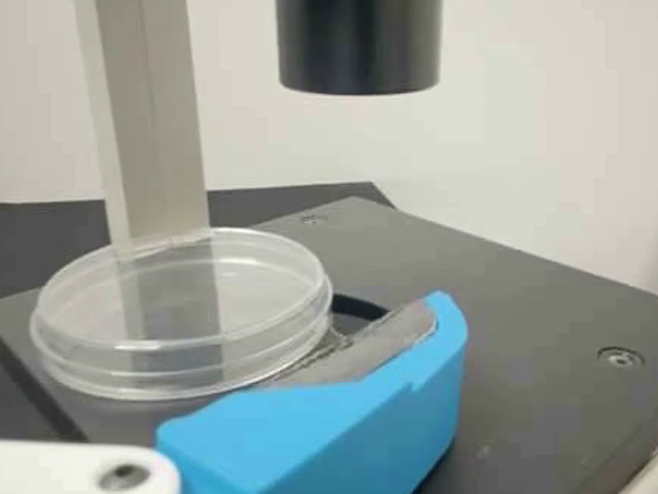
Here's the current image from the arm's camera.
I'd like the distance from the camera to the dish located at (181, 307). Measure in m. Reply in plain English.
About 0.213 m.
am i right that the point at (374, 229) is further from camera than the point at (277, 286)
yes
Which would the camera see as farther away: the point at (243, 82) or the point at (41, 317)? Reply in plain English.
The point at (243, 82) is the more distant one.
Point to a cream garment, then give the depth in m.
This photo doesn't show any cream garment.
